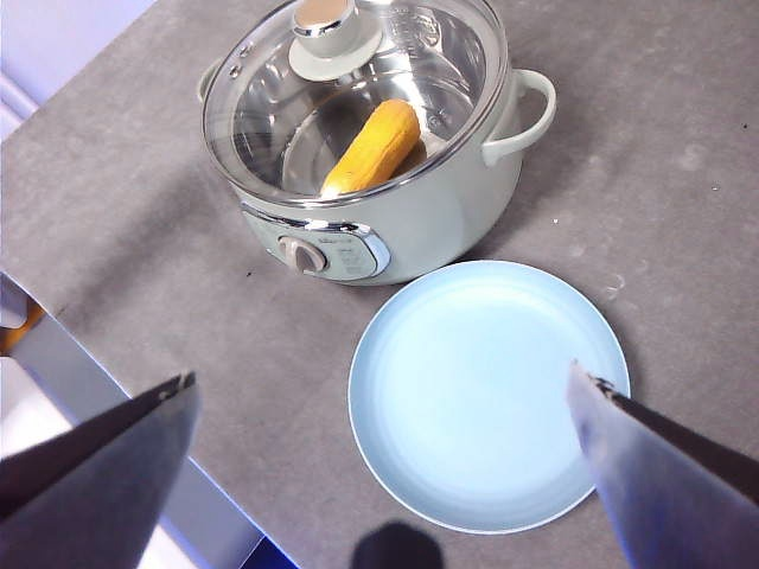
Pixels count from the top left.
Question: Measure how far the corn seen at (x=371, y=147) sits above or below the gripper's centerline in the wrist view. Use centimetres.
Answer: Up: 1.7 centimeters.

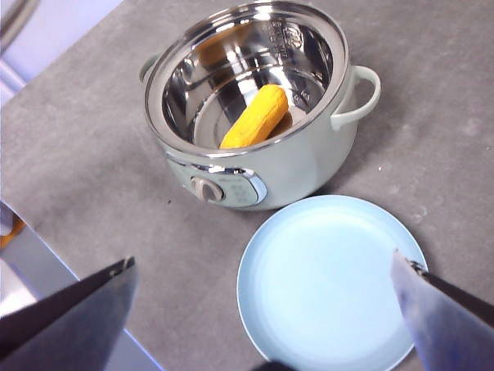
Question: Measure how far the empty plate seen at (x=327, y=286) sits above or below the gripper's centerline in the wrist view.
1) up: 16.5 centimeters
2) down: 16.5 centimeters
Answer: 2)

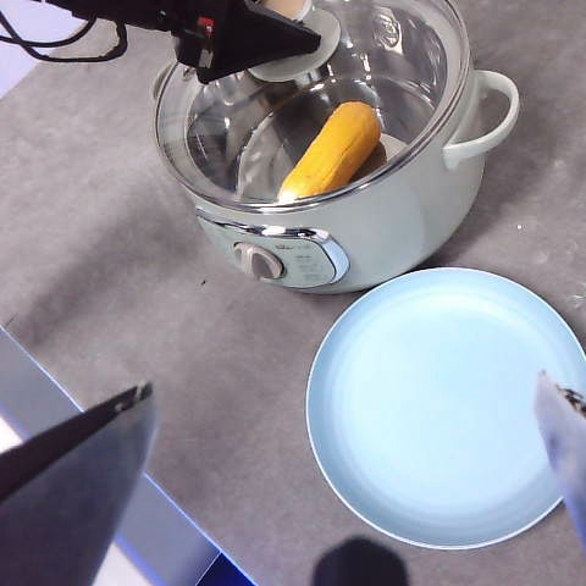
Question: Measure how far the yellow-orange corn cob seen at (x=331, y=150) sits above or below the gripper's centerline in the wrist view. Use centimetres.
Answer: Up: 1.8 centimeters.

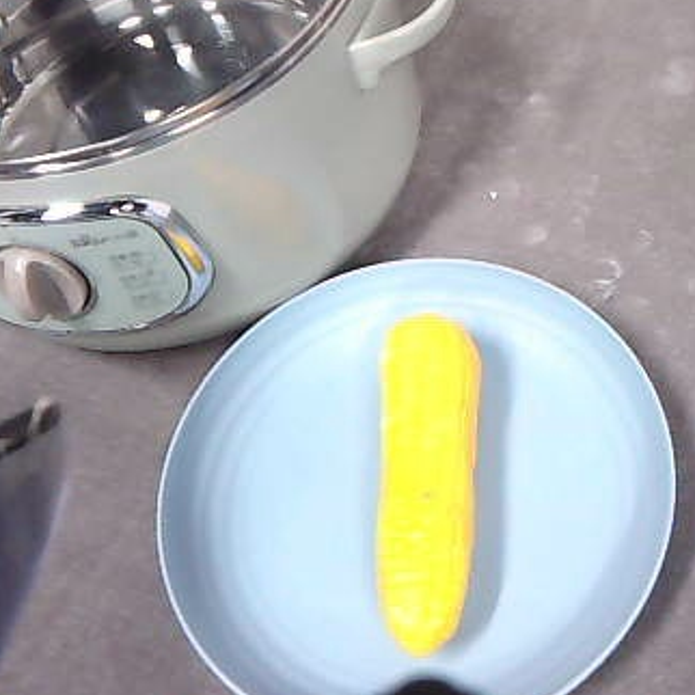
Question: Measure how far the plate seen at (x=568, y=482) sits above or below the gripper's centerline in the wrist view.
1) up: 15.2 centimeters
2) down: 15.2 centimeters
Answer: 2)

